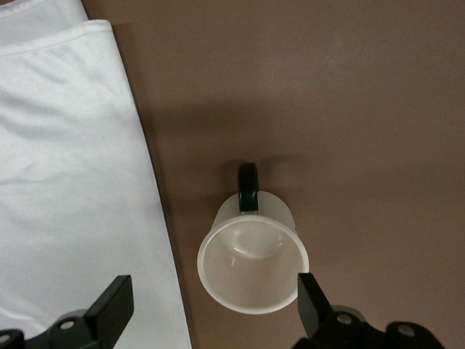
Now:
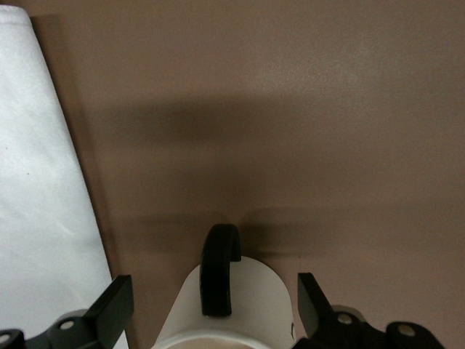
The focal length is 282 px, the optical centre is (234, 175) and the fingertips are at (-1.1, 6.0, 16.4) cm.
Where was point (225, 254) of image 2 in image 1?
[253, 177]
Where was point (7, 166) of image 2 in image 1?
[102, 149]
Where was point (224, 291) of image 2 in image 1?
[254, 195]
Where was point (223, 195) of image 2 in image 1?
[245, 147]
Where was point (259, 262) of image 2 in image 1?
[271, 194]
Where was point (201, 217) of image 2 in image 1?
[230, 163]
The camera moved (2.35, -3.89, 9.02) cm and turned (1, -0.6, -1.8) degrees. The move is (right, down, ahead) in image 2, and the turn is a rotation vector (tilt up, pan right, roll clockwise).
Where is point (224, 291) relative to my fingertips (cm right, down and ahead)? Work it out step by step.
Same point in image 1: (254, 195)
Lens distortion: small
Corrected for the turn = (254, 195) rotated by (-1, 0.6, 1.8) degrees = (256, 201)
Parallax in y = 201 - 291 = -90 px
Pixels from centre = 201 - 175 = 26 px
Depth = (focal length * move down - pixels from centre * move ahead) / parallax = (282 * (-3.89) - 26 * 9.02) / (-90) = (-1096.98 - 234.52) / (-90) = -1331.5 / (-90) = 14.8 cm
Right of the camera = (x - centre x) * depth / focal length = (224 - 234) * 14.8 / 282 = -0.5 cm
Down from the camera = (y - centre y) * depth / focal length = (291 - 175) * 14.8 / 282 = 6.1 cm
Offset = (right, down, depth) - fingertips = (-0.5, 6.1, 14.8) - (-1.1, 6.0, 16.4) = (0.6, 0.1, -1.6) cm
Would the fingertips close on that exact spot? yes
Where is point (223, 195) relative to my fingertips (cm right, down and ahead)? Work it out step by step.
Same point in image 1: (245, 147)
Lens distortion: small
Corrected for the turn = (245, 147) rotated by (-1, 0.6, 1.8) degrees = (249, 152)
Parallax in y = 152 - 195 = -43 px
Pixels from centre = 152 - 175 = -23 px
Depth = (focal length * move down - pixels from centre * move ahead) / parallax = (282 * (-3.89) - (-23) * 9.02) / (-43) = (-1096.98 - (-207.46)) / (-43) = -889.52 / (-43) = 20.7 cm
Right of the camera = (x - centre x) * depth / focal length = (223 - 234) * 20.7 / 282 = -0.8 cm
Down from the camera = (y - centre y) * depth / focal length = (195 - 175) * 20.7 / 282 = 1.5 cm
Offset = (right, down, depth) - fingertips = (-0.8, 1.5, 20.7) - (-1.1, 6.0, 16.4) = (0.3, -4.5, 4.3) cm
Would the fingertips close on that exact spot? no
